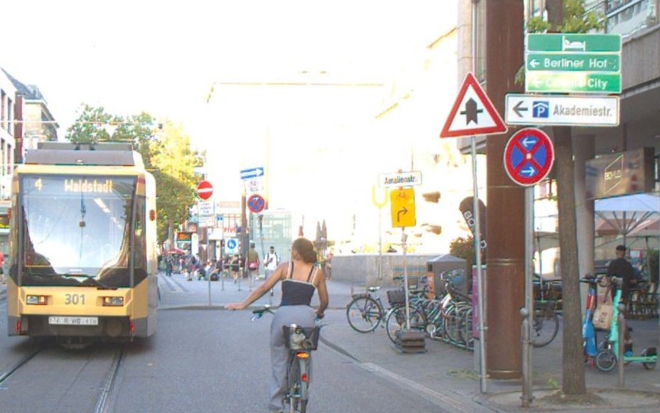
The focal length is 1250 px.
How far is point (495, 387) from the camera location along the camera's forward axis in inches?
609

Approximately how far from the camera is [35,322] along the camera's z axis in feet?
65.2

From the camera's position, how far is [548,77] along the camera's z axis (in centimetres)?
1621

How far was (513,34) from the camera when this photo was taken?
17.0 metres

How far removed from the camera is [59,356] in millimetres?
19792

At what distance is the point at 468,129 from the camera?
15.2 m

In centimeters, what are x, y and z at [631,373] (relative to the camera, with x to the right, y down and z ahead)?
(400, 213, 1708)

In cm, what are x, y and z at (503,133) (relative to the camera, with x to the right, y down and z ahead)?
(199, -80, 1481)

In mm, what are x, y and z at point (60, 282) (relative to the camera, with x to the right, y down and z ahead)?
(-4219, 1129, 19317)

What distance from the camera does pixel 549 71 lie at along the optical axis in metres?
15.9

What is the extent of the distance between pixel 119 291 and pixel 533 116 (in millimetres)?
8119

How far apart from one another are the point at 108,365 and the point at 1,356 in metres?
2.26

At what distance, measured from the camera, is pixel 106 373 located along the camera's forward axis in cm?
1716

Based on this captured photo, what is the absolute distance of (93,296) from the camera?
19139 mm
